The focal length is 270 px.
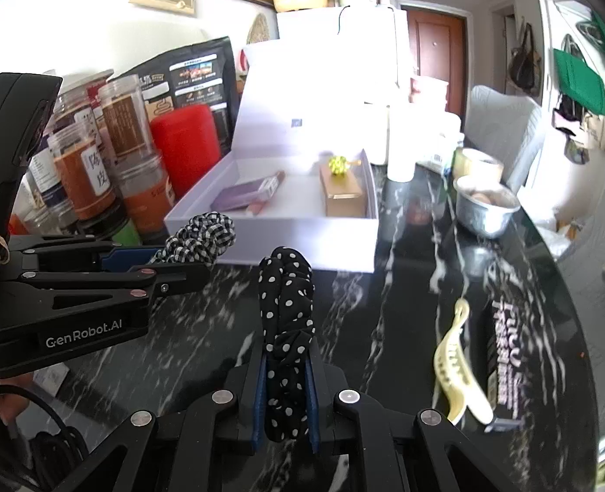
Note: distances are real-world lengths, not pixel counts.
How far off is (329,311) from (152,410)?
17.0 centimetres

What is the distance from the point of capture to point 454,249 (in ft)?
0.923

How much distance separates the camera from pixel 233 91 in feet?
1.379

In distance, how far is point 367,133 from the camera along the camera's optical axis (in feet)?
1.436

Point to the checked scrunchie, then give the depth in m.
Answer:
(204, 234), 0.159 m

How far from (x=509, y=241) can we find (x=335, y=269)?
0.256m

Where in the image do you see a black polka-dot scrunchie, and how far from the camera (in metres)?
(286, 320), 0.109 metres

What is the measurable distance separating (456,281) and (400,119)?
0.261 metres

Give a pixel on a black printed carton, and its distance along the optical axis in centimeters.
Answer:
(504, 354), 15.3 centimeters

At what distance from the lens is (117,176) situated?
10.76 inches

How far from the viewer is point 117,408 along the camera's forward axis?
150 mm

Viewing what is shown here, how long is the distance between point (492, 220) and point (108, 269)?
14.77 inches

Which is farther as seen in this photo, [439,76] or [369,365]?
[439,76]

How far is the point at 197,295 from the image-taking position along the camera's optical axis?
25.0 centimetres

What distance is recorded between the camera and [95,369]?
17.7 centimetres

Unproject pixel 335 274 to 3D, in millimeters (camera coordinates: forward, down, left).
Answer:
(262, 28, -32)

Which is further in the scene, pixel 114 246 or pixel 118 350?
pixel 118 350

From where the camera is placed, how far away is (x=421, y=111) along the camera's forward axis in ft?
1.512

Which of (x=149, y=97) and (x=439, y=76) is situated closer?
(x=149, y=97)

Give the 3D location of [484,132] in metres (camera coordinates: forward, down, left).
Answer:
(0.634, -0.363, -0.561)
